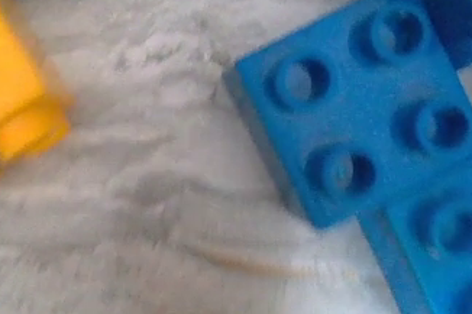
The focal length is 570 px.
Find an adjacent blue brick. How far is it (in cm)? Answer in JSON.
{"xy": [356, 109], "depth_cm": 8.9}
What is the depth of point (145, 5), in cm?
10.9
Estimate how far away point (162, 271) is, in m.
0.11
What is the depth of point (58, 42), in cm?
10.9
